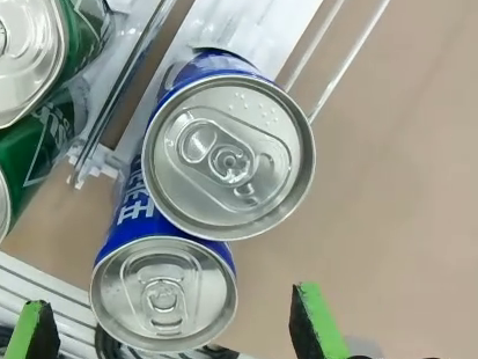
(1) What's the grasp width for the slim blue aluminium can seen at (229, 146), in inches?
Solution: It's about 2.0 inches across.
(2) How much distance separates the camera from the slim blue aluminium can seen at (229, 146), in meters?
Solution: That's 0.118 meters.
